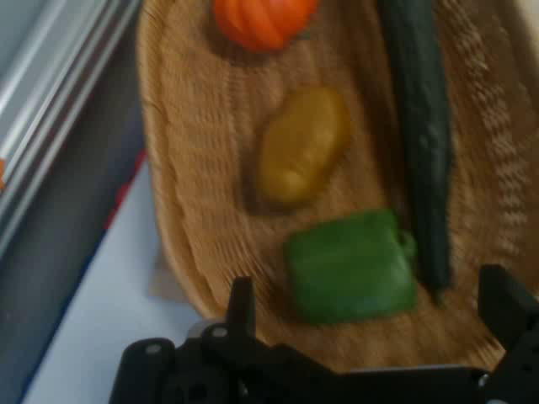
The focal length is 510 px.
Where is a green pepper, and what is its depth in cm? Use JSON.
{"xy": [354, 265], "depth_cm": 31.3}
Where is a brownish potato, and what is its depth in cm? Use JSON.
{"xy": [302, 147], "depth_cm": 32.5}
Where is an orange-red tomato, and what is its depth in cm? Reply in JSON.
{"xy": [263, 20], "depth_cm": 36.5}
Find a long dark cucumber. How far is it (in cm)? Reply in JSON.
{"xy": [421, 126], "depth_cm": 33.0}
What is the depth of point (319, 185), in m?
0.336
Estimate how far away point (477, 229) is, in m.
0.346
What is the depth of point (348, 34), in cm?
40.2
